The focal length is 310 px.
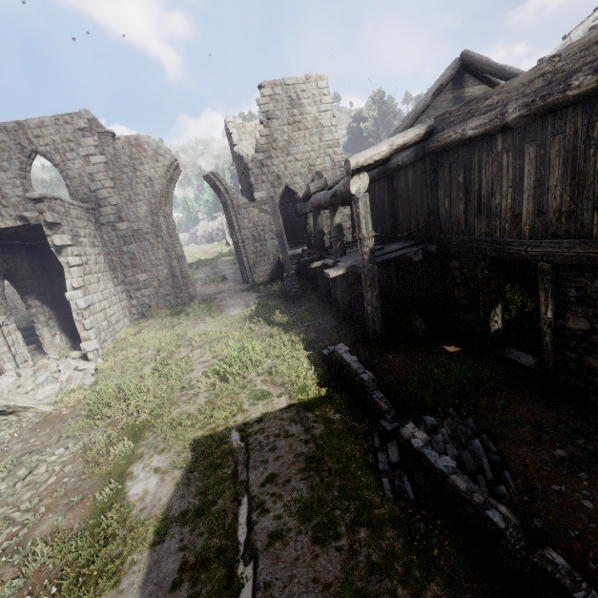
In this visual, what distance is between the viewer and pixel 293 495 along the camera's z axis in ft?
15.4

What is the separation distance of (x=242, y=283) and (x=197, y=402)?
39.5ft

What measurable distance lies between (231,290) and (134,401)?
36.0 feet

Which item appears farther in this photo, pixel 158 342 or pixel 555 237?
pixel 158 342

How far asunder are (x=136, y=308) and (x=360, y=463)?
52.2 ft

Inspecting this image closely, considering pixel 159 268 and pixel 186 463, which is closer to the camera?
pixel 186 463

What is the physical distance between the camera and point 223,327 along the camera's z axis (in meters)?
12.3

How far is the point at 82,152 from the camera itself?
50.5 feet

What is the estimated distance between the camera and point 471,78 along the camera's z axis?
12.4 metres

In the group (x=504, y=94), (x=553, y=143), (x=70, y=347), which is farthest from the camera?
(x=70, y=347)

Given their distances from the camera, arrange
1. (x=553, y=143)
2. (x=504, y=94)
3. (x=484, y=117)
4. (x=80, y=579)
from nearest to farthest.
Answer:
(x=80, y=579) < (x=553, y=143) < (x=504, y=94) < (x=484, y=117)

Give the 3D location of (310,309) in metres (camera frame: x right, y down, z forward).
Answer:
(0.48, 0.44, 12.83)

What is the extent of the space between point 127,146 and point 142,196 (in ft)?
8.57

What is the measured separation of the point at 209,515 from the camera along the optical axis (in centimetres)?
466

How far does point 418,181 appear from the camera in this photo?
8.65 metres

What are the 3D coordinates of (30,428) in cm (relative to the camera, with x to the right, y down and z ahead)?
(-738, 357, 843)

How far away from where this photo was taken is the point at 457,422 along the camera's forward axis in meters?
5.41

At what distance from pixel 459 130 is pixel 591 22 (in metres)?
20.1

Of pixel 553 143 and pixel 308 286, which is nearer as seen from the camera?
pixel 553 143

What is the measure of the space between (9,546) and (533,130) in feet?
37.0

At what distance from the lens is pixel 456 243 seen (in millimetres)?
7671

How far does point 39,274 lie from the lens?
15.3 metres

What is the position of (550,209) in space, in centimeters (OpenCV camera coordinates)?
(438, -156, 529)
